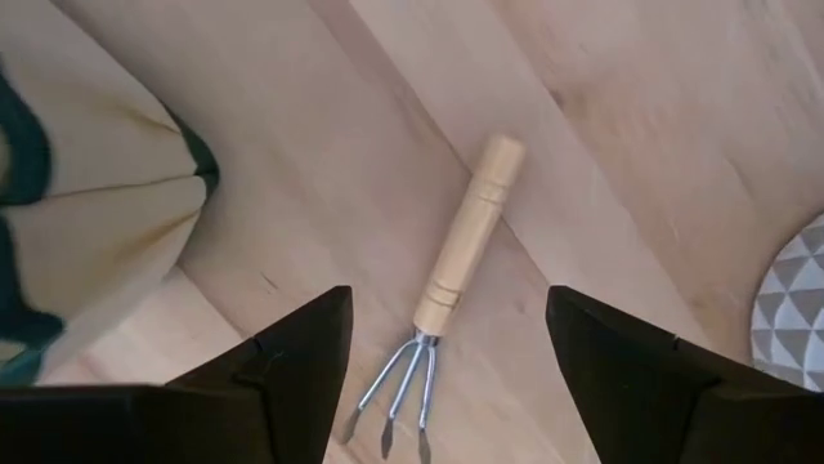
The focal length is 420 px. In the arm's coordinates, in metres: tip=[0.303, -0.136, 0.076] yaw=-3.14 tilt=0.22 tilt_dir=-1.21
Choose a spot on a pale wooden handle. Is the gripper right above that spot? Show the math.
Pale wooden handle: at (479, 213)
Where the gripper would land: (452, 257)
Error right in the image: about 0.011 m
Error up in the image: about 0.019 m
Image right, in the arm's axes = (cos(yaw), sin(yaw)) = (cos(-3.14), sin(-3.14)) = (-1.000, -0.002)
Image up, in the arm's axes = (-sin(yaw), cos(yaw)) = (0.002, -1.000)
Move = error right * image right + error up * image up = 0.011 * (-1.000, -0.002) + 0.019 * (0.002, -1.000) = (-0.011, -0.019) m
Goal = tip + move = (0.303, -0.136) + (-0.011, -0.019) = (0.292, -0.155) m
Distance to move = sqrt((-0.011)^2 + (-0.019)^2) = 0.022 m
Lined up (within 0.02 m)? 0.022 >= 0.02, so no
